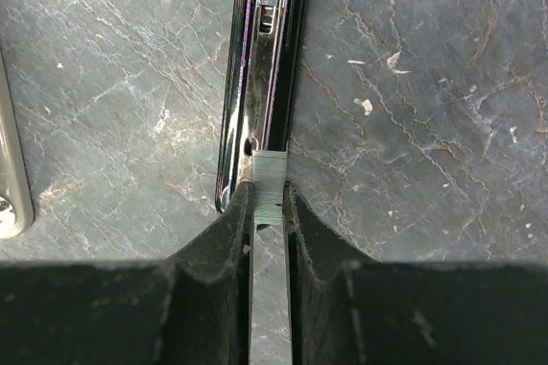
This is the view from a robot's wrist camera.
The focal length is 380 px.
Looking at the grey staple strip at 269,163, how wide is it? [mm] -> About 11 mm.
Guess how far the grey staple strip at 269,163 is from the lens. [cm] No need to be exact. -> About 14 cm.
